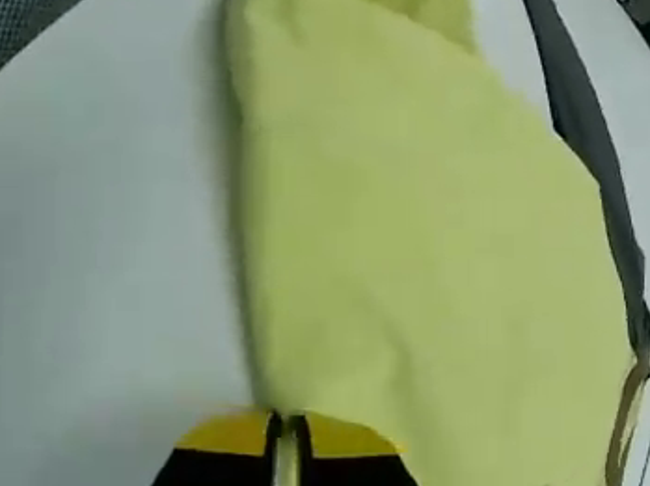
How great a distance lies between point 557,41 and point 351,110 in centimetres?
34.7

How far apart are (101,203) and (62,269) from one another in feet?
0.08

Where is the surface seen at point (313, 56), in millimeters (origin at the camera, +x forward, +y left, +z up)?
(152, 3, 77)

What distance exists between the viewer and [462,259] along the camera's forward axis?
163 mm

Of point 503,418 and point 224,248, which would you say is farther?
point 503,418

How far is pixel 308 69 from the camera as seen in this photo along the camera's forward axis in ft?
0.49

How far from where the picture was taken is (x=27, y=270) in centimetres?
9.2

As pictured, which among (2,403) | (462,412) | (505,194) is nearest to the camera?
(2,403)

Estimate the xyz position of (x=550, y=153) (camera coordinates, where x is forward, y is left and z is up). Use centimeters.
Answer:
(22.1, -14.7, 5.5)

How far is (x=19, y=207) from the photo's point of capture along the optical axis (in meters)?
0.10

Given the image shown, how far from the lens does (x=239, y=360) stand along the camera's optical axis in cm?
11.4

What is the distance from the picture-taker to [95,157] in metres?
0.11

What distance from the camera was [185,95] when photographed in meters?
0.13

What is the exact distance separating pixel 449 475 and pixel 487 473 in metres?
0.03

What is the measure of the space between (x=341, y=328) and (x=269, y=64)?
102 millimetres

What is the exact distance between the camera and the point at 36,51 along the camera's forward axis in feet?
0.35

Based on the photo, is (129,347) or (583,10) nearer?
(129,347)

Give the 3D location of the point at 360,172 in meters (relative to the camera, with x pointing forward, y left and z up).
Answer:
(0.144, -0.013, 0.026)

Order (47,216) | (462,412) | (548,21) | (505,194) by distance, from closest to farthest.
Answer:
(47,216) < (462,412) < (505,194) < (548,21)

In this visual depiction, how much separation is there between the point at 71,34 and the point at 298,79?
96 millimetres

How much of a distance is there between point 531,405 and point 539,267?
72mm

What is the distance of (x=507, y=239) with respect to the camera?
0.18m
